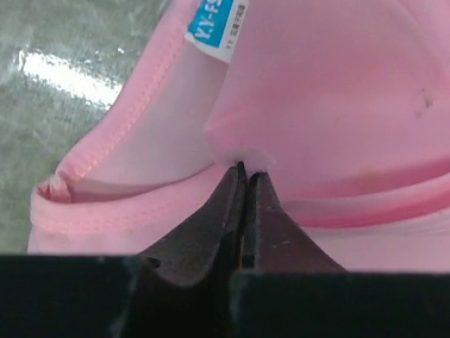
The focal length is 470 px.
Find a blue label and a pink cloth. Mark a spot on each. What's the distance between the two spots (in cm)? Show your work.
Blue label: at (212, 17), depth: about 18.0 cm
Pink cloth: at (433, 85), depth: about 19.5 cm
Offset in the image plane: about 9.4 cm
Depth offset = 19.5 - 18.0 = 1.5 cm
Total distance = sqrt(offset in the image plane^2 + depth offset^2) = sqrt(9.4^2 + 1.5^2) = 9.5 cm
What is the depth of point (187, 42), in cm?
18.5
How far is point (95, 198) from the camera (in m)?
0.202
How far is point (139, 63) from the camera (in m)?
0.188
